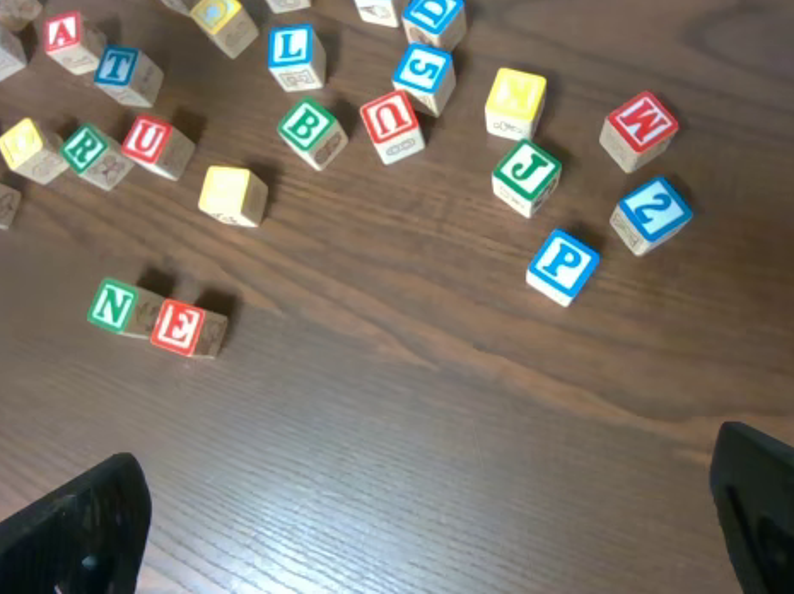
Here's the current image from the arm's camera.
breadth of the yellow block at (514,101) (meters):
0.03
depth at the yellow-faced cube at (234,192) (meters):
0.35
